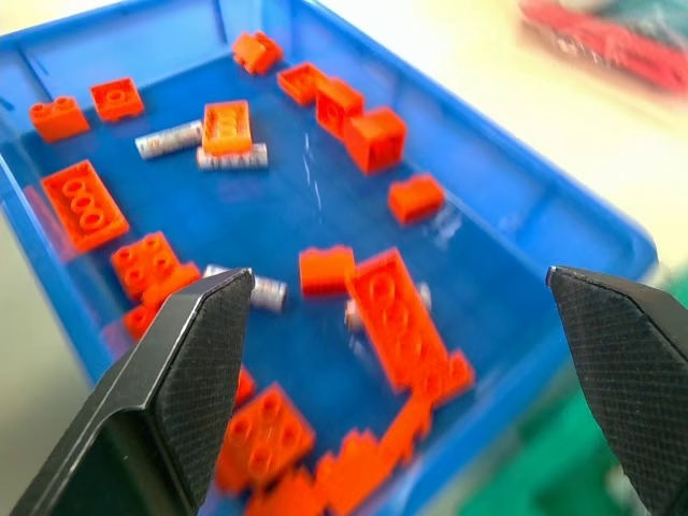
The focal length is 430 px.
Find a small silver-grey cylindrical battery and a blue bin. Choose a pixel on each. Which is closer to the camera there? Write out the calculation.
Small silver-grey cylindrical battery: pixel (175, 139), depth ~ 28.1 cm
Blue bin: pixel (514, 219), depth ~ 23.5 cm
Compare the depths: 23.5 < 28.1
Answer: blue bin
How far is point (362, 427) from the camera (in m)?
0.184
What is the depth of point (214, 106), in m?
0.289
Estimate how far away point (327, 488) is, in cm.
16.3
